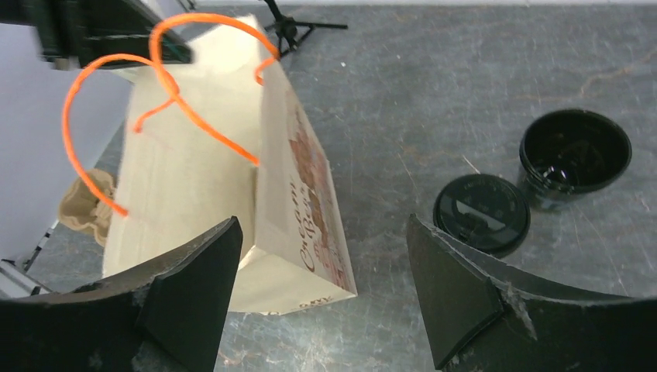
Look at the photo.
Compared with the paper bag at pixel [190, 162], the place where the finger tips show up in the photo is lower.
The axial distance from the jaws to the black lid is 0.110 m.
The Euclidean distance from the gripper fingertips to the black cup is 0.360 m.
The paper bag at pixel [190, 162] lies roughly 0.197 m from the fingertips.
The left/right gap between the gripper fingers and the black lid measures 0.152 m right.
